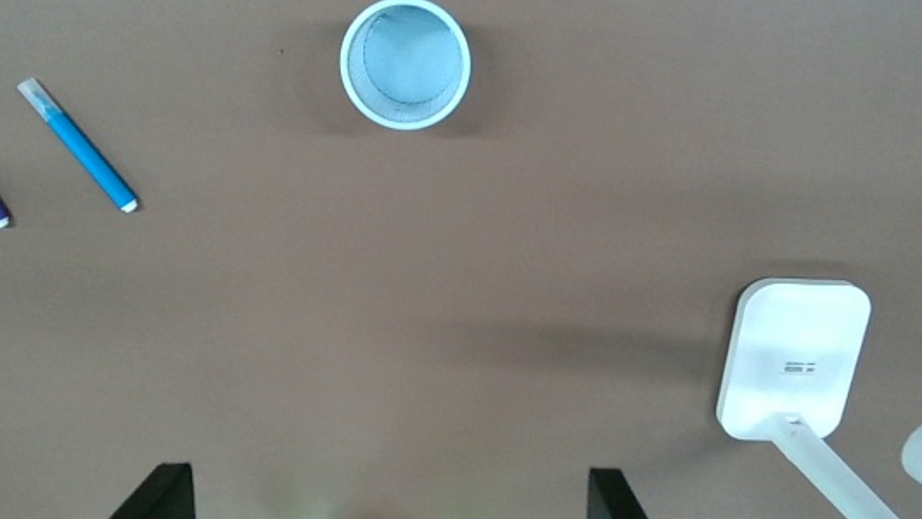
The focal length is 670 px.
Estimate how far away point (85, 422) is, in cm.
66.5
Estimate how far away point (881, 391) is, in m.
0.66
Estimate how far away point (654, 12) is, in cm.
54.0
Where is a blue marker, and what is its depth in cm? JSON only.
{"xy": [80, 146], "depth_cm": 56.7}
